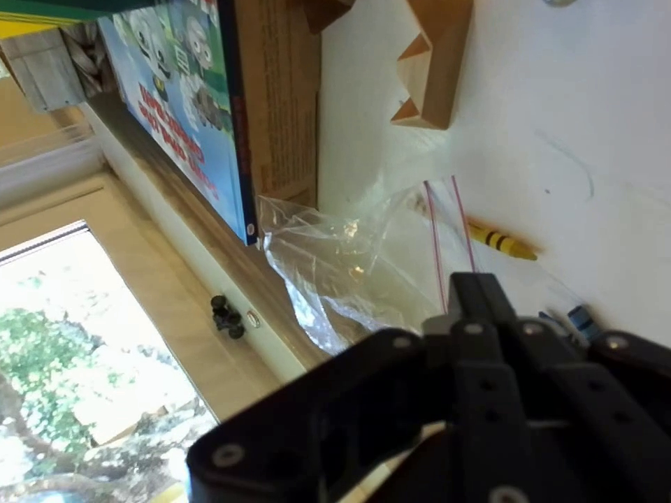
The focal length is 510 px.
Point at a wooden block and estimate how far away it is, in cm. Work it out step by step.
Pixel: (440, 77)
Endpoints: (399, 57), (461, 66)
Apparent span = √((461 - 399)² + (66 - 57)²) = 63 px
True span ≈ 2.8 cm
Depth = focal length × true span / apparent span = 510 × 2.8 / 63 = 22.7 cm
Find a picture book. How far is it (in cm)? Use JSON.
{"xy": [185, 105], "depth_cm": 34.3}
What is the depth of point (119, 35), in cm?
39.1
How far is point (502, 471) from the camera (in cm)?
7.4
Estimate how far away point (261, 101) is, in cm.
29.8
